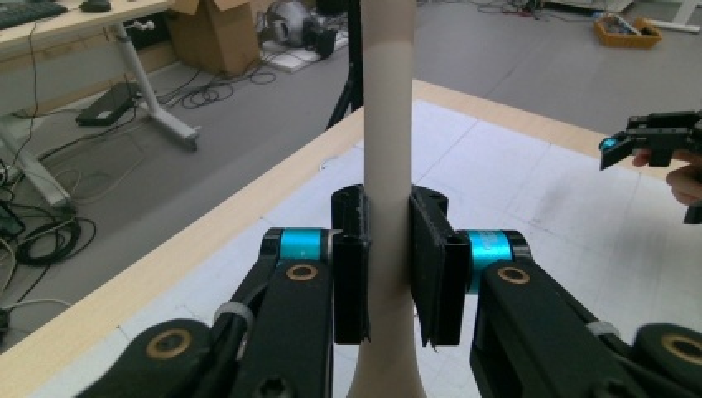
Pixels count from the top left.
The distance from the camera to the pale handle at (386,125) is 0.09 m.
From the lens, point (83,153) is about 1.73 m away.
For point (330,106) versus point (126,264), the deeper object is point (330,106).
